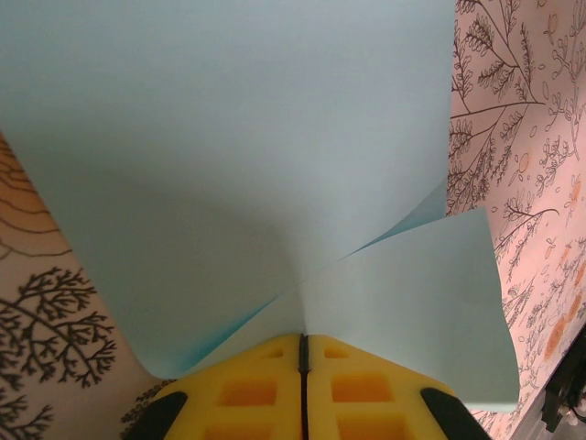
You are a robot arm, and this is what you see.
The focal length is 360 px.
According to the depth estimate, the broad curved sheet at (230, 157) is 0.069 metres from the camera.
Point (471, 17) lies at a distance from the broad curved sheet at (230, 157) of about 0.089 metres.
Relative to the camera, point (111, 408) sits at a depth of 0.066 metres.
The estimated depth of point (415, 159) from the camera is 0.106 metres.
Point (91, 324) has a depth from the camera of 0.060 metres.
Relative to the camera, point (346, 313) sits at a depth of 0.102 metres.
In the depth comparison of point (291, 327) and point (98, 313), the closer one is point (98, 313).
